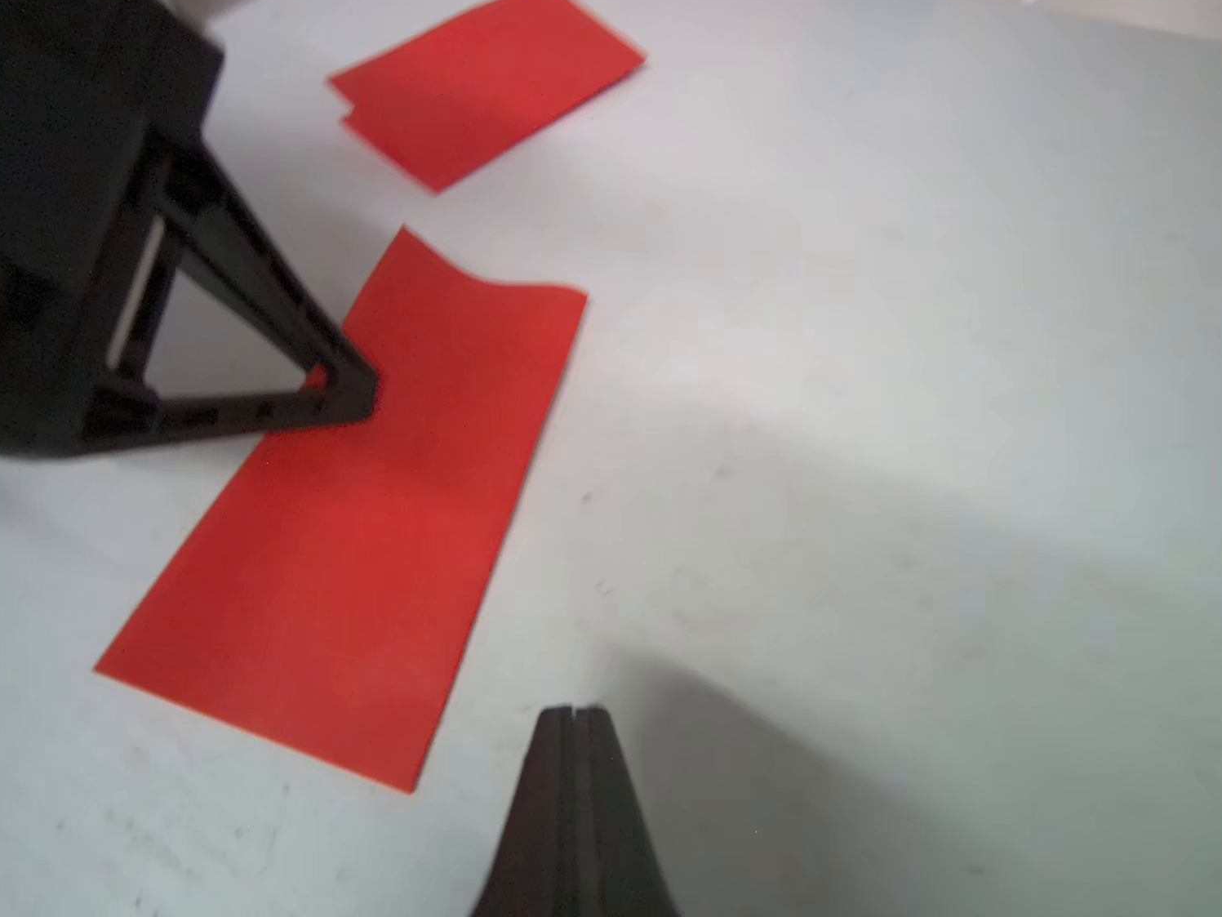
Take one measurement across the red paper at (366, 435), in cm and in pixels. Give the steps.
Real size ≈ 15.3 cm
Edge pixels: (254, 731), (435, 254)
Size in the image = √((435 - 254)² + (731 - 254)²) = 510 px
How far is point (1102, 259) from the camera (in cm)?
22.1
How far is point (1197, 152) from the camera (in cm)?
26.6
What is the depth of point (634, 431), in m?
0.171
